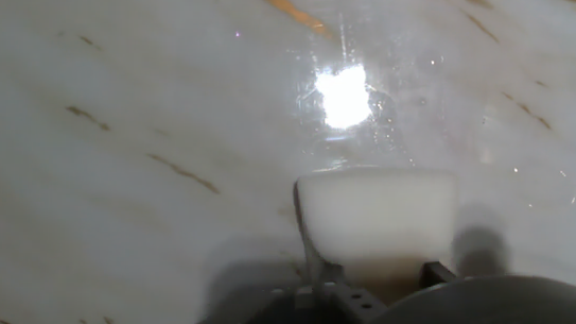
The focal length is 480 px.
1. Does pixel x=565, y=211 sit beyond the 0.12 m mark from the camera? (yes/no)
yes
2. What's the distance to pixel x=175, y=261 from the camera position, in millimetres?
approx. 228 mm
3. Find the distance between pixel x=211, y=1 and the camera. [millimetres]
approx. 233 mm
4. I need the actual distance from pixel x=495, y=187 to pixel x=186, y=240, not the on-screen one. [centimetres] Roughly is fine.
approx. 15 cm
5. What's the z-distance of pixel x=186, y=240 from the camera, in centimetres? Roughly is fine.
approx. 23 cm
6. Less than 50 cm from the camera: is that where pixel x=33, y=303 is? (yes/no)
yes
